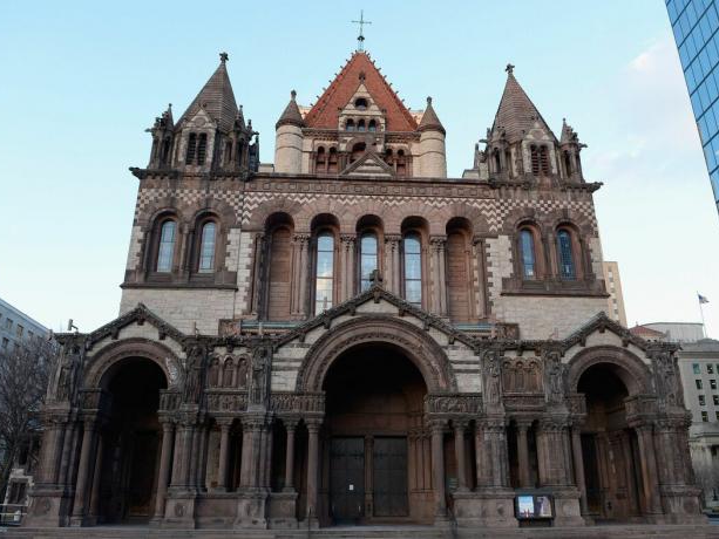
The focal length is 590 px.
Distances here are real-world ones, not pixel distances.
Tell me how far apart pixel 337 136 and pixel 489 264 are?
666 inches

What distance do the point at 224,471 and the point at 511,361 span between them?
11.2m

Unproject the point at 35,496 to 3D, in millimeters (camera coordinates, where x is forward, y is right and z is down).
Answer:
(19568, -10790, 7562)

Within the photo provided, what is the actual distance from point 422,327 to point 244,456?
7876 mm

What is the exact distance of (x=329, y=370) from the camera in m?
22.2

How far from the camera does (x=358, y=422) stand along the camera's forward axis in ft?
80.4

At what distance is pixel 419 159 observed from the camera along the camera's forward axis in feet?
128

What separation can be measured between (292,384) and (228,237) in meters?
9.45

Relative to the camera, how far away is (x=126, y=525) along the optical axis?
2120cm

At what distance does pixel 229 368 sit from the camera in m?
21.7

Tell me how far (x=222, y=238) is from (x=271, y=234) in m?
2.58

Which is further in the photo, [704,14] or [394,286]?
[704,14]

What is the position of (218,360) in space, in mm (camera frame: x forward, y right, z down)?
(21792, -5223, 3371)

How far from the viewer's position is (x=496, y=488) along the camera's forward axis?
20115 millimetres

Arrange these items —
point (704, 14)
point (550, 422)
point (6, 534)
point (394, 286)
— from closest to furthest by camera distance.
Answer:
point (6, 534) < point (550, 422) < point (394, 286) < point (704, 14)

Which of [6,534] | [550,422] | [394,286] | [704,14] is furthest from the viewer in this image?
[704,14]

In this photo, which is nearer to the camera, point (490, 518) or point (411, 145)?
point (490, 518)

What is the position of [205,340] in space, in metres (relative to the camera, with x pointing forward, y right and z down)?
(21.79, -5.70, 2.63)

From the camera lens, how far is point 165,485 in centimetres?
2024

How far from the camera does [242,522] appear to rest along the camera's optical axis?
19341 millimetres

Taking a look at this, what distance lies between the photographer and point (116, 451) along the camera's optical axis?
23444 millimetres

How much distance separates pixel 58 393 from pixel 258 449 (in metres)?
7.53
